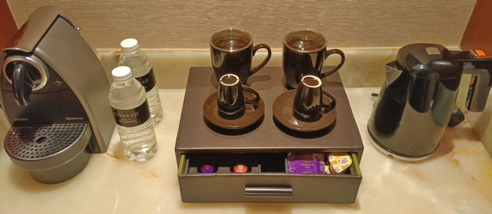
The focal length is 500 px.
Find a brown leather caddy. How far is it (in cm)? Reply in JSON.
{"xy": [262, 148], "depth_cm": 90.3}
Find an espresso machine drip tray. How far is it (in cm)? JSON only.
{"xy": [50, 149], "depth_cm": 90.8}
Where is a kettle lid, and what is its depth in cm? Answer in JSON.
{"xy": [428, 61], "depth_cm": 87.2}
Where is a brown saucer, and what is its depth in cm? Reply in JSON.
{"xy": [295, 123], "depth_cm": 92.9}
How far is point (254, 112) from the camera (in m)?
0.953
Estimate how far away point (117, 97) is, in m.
0.925
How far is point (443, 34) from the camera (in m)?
1.131
